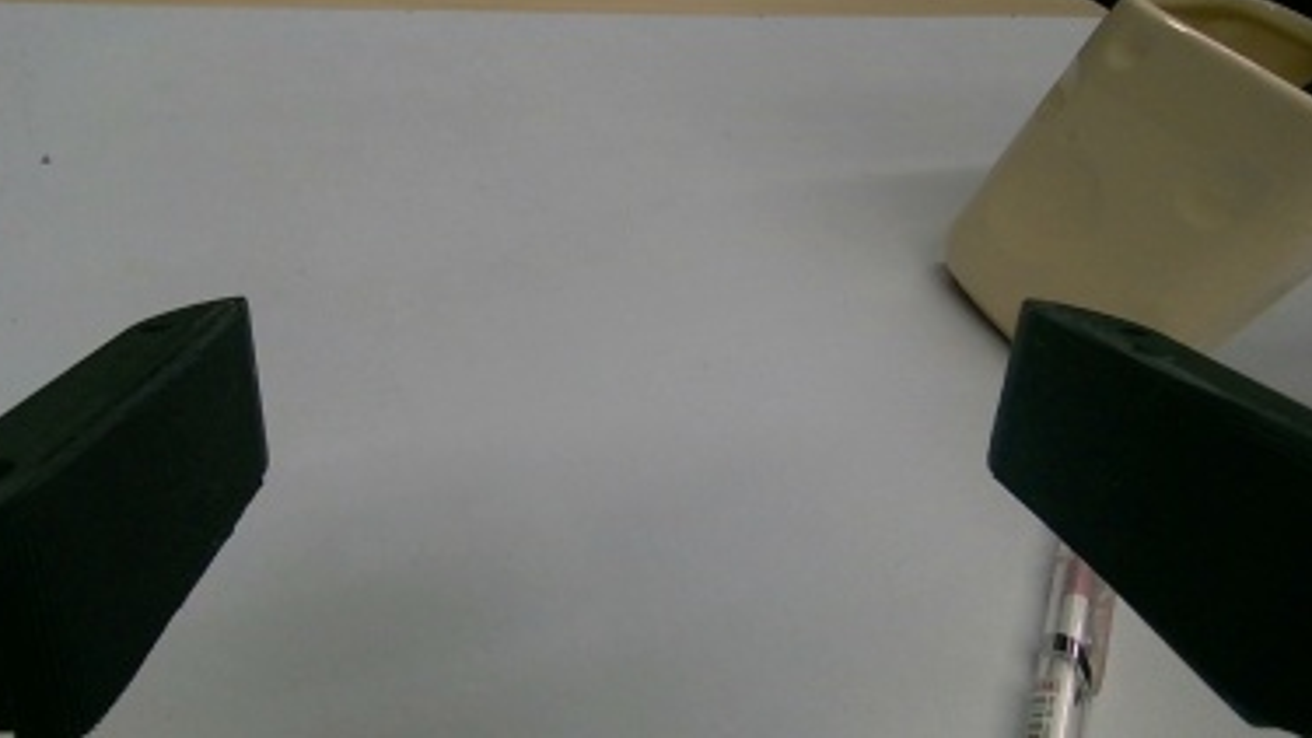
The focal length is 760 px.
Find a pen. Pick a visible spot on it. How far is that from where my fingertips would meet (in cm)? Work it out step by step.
Where the fingertips would meet: pixel (645, 332), depth ≈ 11.2 cm
Pen: pixel (1079, 606), depth ≈ 20.7 cm
Forward = object depth − fingertip depth = 20.7 − 11.2 = 9.5 cm
Right of the fingertips ≈ 12.8 cm
Down from the fingertips ≈ 7.7 cm
Distance = √(forward² + right² + down²) = √(9.5² + 12.8² + 7.7²) = 17.7 cm
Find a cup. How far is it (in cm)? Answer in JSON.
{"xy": [1142, 215], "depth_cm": 22.2}
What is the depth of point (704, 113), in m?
0.347
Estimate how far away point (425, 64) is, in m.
0.329
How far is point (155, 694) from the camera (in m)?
0.153
